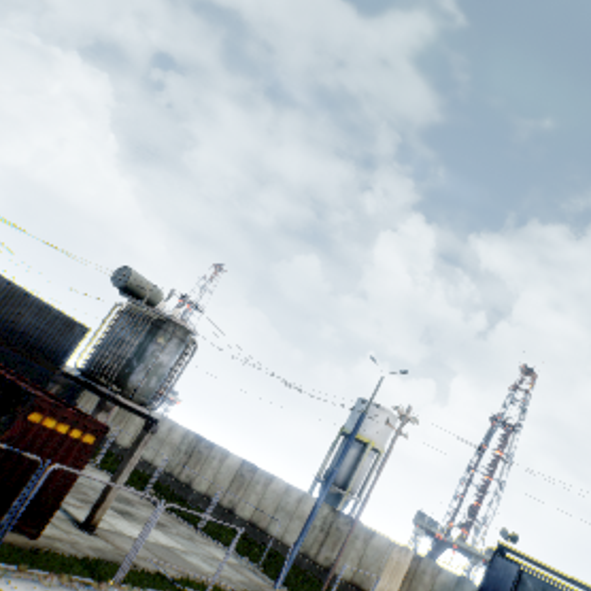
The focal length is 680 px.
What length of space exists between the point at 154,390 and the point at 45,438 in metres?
4.95

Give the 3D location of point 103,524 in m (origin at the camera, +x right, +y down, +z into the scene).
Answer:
(-6.00, 7.47, 24.62)

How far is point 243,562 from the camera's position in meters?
31.7

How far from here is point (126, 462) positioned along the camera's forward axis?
74.0ft

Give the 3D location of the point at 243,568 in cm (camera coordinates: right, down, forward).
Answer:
(-178, 1126, 2998)

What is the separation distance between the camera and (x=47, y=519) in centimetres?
1859

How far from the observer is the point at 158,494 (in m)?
42.2

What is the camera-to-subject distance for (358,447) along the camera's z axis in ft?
197

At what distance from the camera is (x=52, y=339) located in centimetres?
4053

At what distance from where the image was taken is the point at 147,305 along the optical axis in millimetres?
24948

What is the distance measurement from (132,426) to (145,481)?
6.00 meters

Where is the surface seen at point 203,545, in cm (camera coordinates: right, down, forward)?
(-349, 1045, 3070)

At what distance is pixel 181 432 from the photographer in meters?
46.8

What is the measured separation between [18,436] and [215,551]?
51.8 feet

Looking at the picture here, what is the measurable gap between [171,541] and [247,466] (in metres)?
15.6

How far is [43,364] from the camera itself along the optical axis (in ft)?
133
